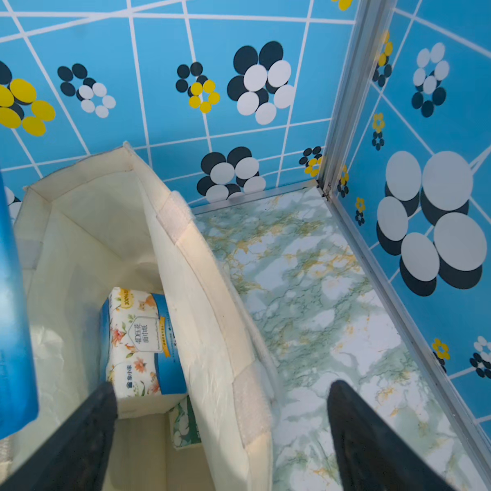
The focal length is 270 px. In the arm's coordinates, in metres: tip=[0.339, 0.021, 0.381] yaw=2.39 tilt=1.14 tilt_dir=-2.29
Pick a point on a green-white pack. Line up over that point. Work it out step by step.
Green-white pack: at (185, 420)
Spot straight below the gripper: (228, 435)
Error right in the picture ≈ -0.056 m
Error up in the picture ≈ 0.027 m
Picture right, in the arm's axes = (cos(yaw), sin(yaw)) = (cos(2.39), sin(2.39)) = (-0.731, 0.683)
Picture up, in the arm's axes = (-sin(yaw), cos(yaw)) = (-0.683, -0.731)
Move = error right * picture right + error up * picture up = -0.056 * (-0.731, 0.683) + 0.027 * (-0.683, -0.731) = (0.022, -0.058) m
Goal = tip + move = (0.339, 0.021) + (0.022, -0.058) = (0.361, -0.037) m
Length of the move = sqrt(0.022^2 + (-0.058)^2) = 0.062 m
Lined up before moving (within 0.02 m)? 0.062 >= 0.02, so no
